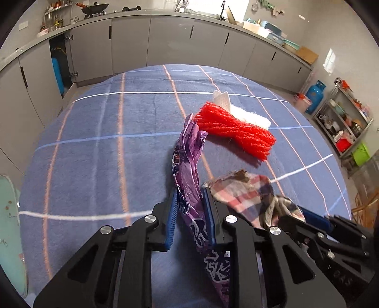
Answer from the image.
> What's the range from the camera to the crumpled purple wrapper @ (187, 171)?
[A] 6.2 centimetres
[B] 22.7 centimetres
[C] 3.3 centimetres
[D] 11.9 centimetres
D
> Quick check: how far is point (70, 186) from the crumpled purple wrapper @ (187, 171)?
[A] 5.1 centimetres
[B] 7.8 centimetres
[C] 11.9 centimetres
C
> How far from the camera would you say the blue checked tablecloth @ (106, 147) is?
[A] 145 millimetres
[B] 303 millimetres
A
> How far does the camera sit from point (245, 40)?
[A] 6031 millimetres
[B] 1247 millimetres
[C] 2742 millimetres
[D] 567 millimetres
B
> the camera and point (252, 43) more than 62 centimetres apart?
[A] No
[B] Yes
B
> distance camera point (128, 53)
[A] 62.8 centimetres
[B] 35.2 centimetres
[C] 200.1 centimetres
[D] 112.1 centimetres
D
